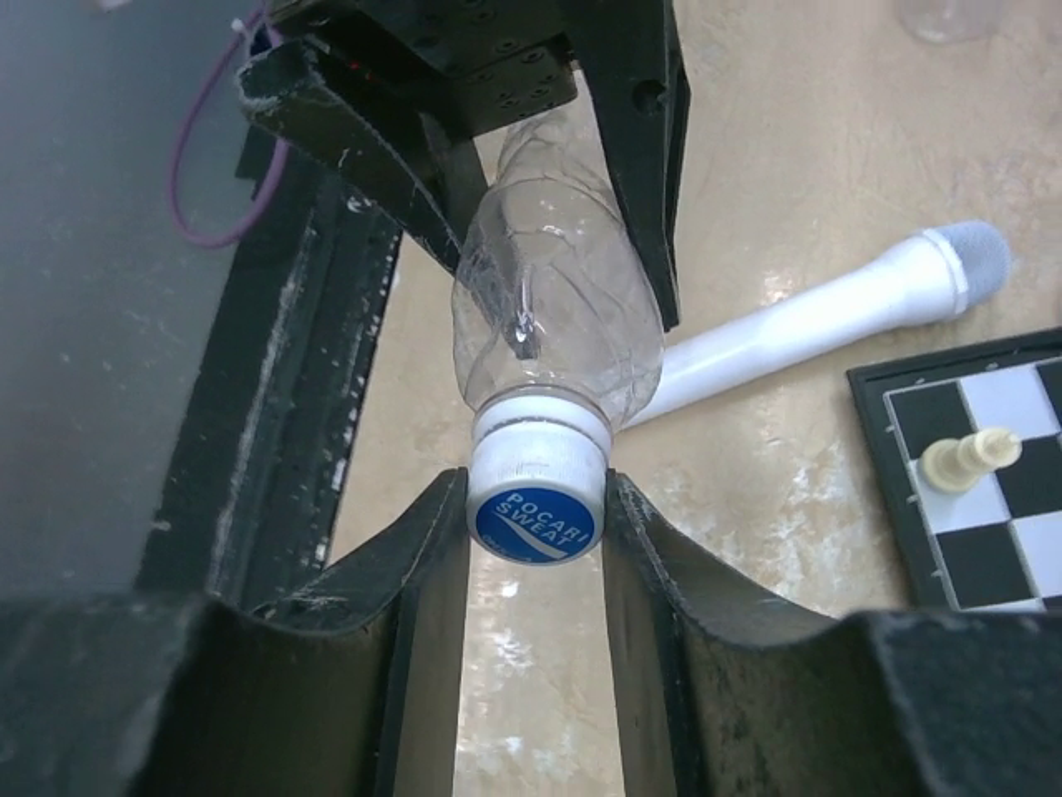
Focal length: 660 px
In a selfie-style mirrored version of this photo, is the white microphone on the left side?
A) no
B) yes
B)

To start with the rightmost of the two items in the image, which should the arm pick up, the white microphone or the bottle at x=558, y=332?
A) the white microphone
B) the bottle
A)

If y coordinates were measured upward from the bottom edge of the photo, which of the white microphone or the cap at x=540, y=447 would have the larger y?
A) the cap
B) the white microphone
B)

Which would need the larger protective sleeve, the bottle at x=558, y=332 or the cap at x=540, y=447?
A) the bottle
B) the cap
A)

